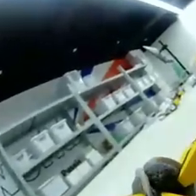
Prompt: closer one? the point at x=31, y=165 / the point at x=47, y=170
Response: The point at x=31, y=165.

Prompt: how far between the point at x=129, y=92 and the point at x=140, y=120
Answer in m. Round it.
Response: ~0.7 metres.

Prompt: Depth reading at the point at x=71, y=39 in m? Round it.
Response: ~3.3 metres.

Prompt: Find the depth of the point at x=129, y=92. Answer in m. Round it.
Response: ~3.8 metres.

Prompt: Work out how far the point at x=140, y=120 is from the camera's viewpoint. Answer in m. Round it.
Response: ~3.6 metres.

